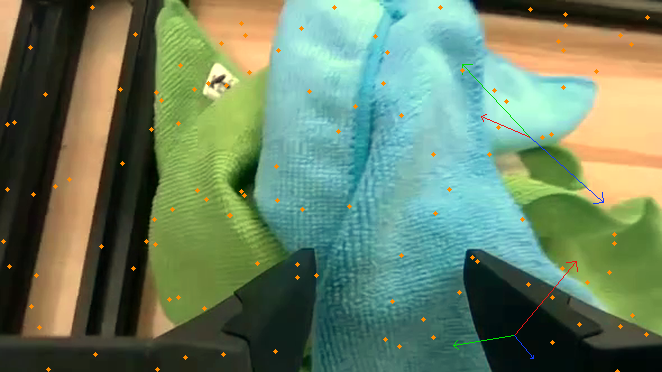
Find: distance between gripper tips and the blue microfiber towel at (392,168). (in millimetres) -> 32 mm.
